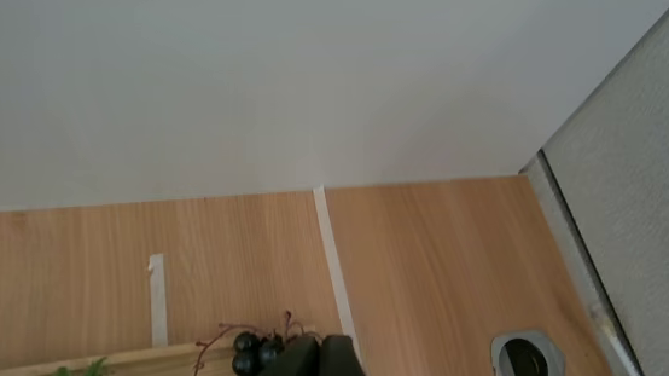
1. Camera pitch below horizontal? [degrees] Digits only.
57
